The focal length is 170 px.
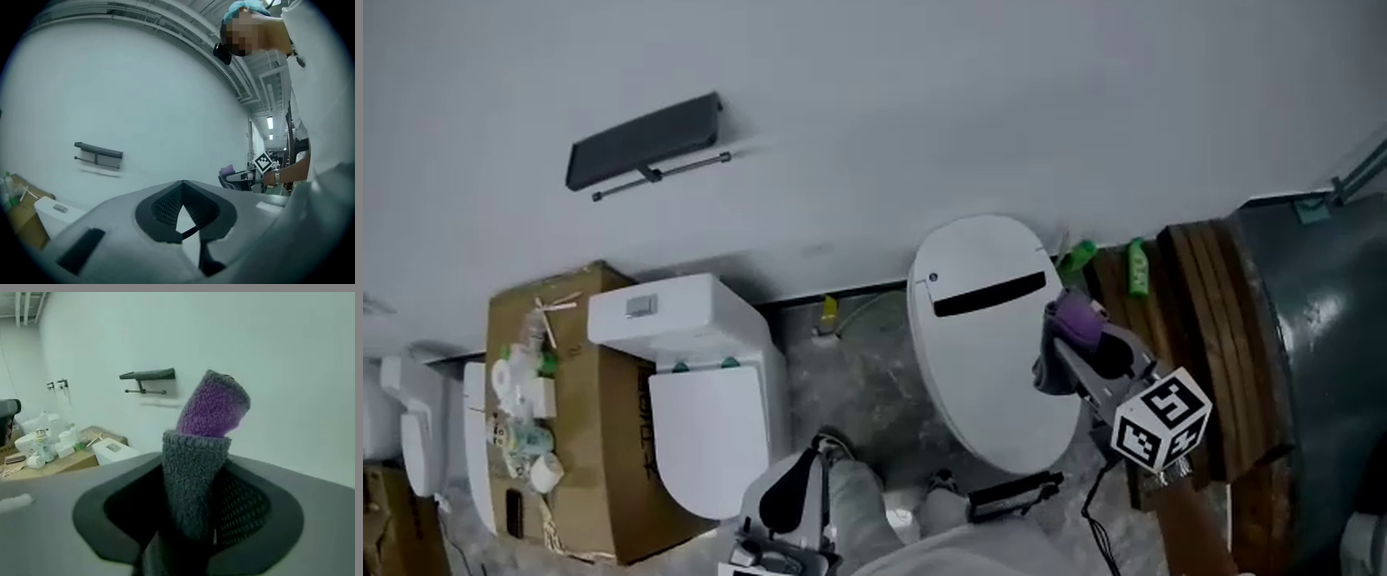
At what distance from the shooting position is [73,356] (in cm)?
141.3

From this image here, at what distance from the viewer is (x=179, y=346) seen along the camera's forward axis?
1.954 ft

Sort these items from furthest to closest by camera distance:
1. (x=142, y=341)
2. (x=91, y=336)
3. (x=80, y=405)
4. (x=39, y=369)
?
1. (x=39, y=369)
2. (x=80, y=405)
3. (x=91, y=336)
4. (x=142, y=341)

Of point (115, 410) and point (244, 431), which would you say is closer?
point (244, 431)

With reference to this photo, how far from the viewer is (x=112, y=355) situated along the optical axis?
93.5cm

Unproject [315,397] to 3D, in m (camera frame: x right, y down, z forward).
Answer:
(0.398, -0.075, 0.388)

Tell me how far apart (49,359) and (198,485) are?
128.17 inches

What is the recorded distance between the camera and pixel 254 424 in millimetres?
559

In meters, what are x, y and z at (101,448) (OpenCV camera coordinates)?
(-0.430, 0.098, 0.957)

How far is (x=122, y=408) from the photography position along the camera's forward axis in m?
1.104

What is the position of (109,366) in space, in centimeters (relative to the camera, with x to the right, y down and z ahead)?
(-46.9, -42.0, 101.4)

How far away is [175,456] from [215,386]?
0.041 meters

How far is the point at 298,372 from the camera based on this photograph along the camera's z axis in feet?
1.262

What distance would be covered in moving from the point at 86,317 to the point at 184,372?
1021 millimetres

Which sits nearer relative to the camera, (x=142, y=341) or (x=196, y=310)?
(x=196, y=310)

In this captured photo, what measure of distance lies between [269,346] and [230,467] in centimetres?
46.9

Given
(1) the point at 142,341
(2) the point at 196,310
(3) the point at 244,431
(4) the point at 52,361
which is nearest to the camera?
(2) the point at 196,310

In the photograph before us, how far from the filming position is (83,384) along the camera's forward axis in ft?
4.764

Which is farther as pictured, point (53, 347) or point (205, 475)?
point (53, 347)

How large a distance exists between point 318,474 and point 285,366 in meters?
0.400

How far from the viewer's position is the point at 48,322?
179.3cm

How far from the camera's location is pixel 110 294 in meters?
0.722

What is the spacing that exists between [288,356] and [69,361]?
199.0 cm
